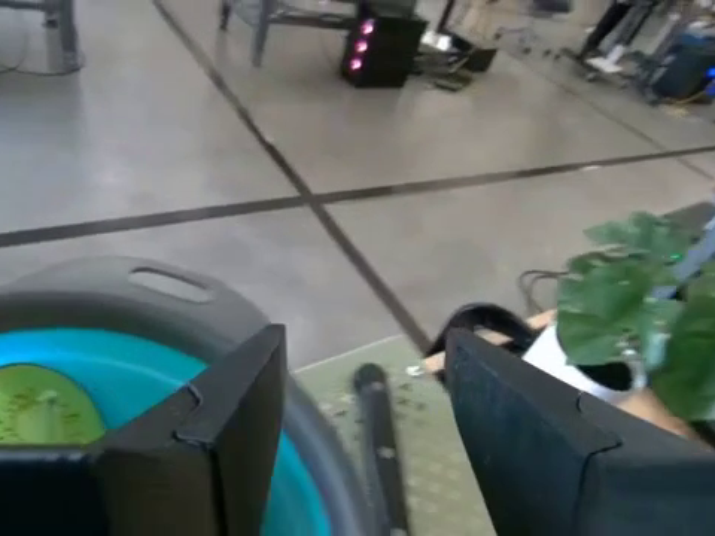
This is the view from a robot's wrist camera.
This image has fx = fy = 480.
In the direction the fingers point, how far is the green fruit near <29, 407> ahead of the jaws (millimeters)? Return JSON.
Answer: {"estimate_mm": 43}
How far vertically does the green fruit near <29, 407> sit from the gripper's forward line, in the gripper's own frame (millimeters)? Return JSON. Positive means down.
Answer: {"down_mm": 45}
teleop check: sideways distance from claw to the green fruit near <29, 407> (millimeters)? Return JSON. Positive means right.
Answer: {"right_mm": -112}
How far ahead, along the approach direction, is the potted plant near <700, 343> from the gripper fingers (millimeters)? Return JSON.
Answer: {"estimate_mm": 212}
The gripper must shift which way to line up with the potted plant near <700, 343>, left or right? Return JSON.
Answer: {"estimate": "right"}
